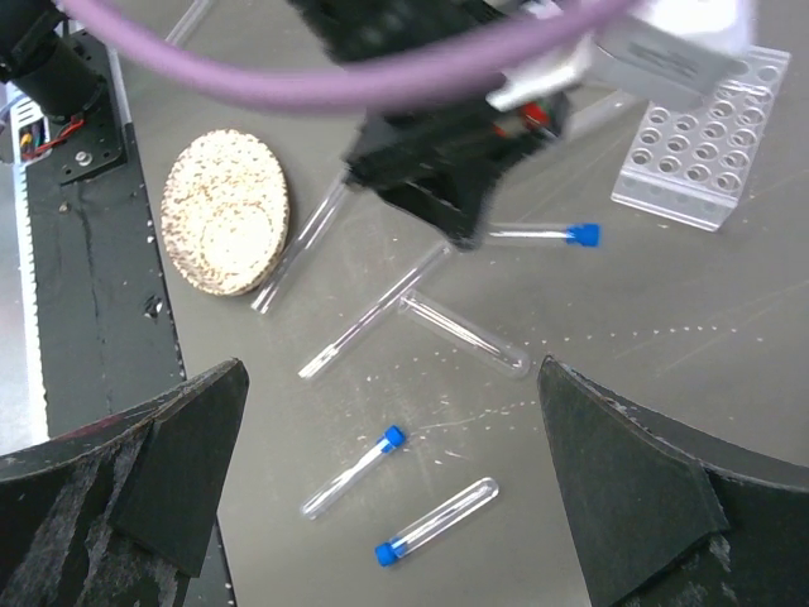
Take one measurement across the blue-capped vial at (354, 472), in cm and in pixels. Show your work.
Physical size ≈ 8.7 cm
Opposite edges: (304, 516), (401, 431)
Apparent size = √((401 − 304)² + (516 − 431)²) = 129 px
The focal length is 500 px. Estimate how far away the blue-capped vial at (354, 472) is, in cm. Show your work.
Depth = focal length × physical size / apparent size = 500 × 8.7 / 129 = 33.7 cm
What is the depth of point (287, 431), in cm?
35.4
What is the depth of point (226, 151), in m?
0.446
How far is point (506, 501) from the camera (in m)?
0.313
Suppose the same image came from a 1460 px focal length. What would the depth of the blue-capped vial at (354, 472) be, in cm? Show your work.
Depth = focal length × physical size / apparent size = 1460 × 8.7 / 129 = 98.5 cm
